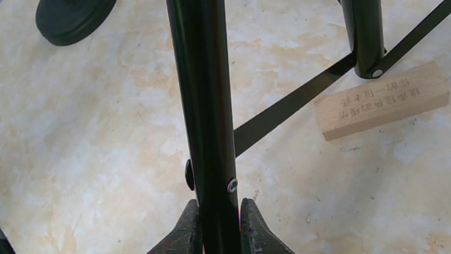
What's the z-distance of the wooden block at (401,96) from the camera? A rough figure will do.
21 cm.
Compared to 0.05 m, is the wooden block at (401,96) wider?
Nope.
